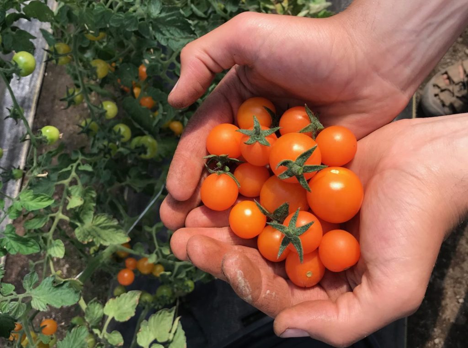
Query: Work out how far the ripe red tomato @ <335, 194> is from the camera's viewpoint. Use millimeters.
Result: ~286mm
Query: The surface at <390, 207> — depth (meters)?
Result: ~0.282m
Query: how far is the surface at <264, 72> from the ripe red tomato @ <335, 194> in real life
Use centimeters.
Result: ~8.3cm
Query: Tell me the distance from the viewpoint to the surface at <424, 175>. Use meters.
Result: ~0.285m
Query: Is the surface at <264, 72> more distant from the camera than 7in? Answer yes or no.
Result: yes
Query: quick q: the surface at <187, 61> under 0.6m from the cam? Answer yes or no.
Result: yes
